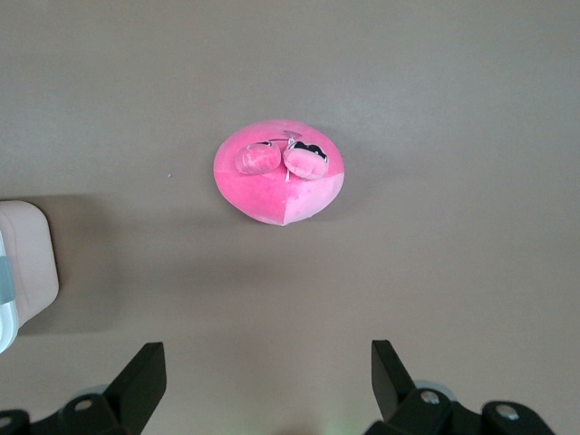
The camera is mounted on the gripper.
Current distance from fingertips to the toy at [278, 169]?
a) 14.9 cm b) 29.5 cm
b)
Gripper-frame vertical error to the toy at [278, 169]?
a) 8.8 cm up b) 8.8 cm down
a)
